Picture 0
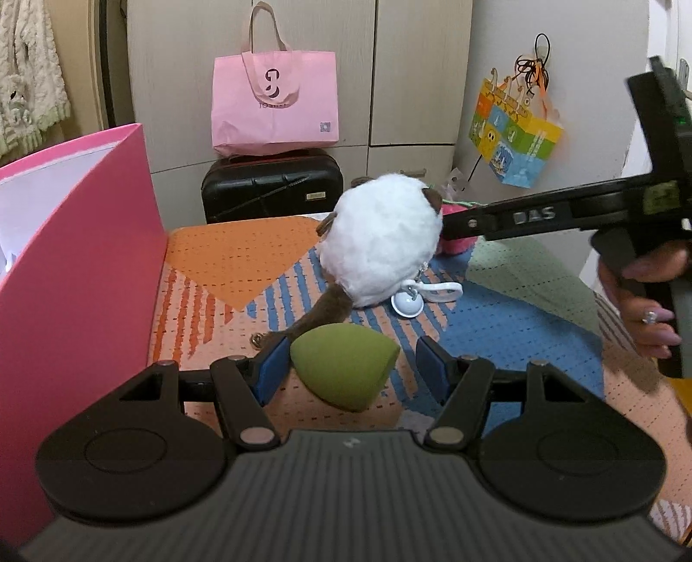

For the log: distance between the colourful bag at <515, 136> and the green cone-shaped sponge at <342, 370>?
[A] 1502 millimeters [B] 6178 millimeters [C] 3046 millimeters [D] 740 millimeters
D

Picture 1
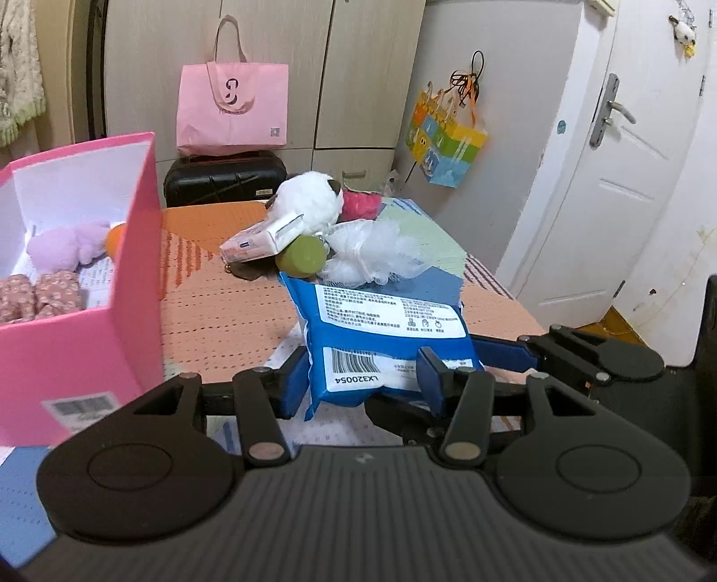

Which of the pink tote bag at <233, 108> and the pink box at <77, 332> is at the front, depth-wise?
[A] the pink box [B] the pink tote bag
A

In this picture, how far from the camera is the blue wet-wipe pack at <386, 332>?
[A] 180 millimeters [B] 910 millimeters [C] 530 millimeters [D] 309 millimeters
A

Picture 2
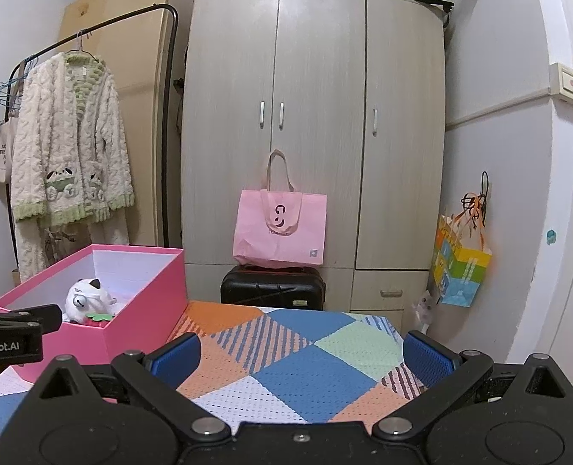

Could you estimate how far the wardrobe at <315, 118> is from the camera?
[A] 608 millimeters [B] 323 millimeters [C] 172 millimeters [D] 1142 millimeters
D

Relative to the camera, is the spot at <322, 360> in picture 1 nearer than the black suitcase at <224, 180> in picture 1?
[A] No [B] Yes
B

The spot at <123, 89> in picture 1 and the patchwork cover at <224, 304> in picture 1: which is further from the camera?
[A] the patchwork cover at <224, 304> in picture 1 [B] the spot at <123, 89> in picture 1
B

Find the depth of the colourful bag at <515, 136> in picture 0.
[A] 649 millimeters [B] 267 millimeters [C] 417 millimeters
A

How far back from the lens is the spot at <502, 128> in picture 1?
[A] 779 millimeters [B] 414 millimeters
A

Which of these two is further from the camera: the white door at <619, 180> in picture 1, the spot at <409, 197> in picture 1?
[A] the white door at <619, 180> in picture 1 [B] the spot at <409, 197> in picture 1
B

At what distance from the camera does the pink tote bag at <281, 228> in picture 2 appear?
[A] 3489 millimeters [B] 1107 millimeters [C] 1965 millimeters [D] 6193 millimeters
B

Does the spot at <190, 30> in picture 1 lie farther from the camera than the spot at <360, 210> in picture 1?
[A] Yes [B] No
A

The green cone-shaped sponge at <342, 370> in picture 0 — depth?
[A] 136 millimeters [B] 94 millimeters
A

